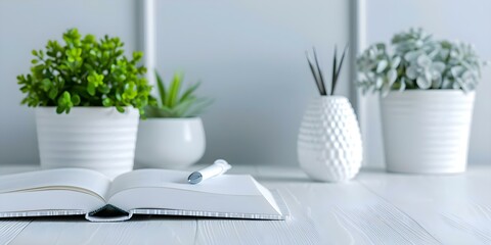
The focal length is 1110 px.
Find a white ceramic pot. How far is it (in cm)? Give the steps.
Location: (88, 139)
Edges: (38, 136), (135, 142)
Size in the image = √((135 - 38)² + (142 - 136)²) = 97 px
Physical size ≈ 10.9 cm
Depth = focal length · physical size / size in the image = 1110 · 10.9 / 97 = 124.7 cm
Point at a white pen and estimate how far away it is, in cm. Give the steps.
Location: (209, 172)
Edges: (188, 181), (229, 164)
Size in the image = √((229 - 188)² + (181 - 164)²) = 44 px
Physical size ≈ 4.4 cm
Depth = focal length · physical size / size in the image = 1110 · 4.4 / 44 = 111.0 cm
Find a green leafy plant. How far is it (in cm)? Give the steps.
Location: (85, 75)
Edges: (18, 76), (146, 81)
Size in the image = √((146 - 18)² + (81 - 76)²) = 128 px
Physical size ≈ 14.4 cm
Depth = focal length · physical size / size in the image = 1110 · 14.4 / 128 = 124.9 cm
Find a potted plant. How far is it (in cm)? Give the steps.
Location: (86, 102)
Edges: (74, 29), (100, 172)
Size in the image = √((100 - 74)² + (172 - 29)²) = 145 px
Physical size ≈ 16.3 cm
Depth = focal length · physical size / size in the image = 1110 · 16.3 / 145 = 124.8 cm
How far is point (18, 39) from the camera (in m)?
1.489
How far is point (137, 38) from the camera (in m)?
1.497
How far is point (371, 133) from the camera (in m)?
1.519
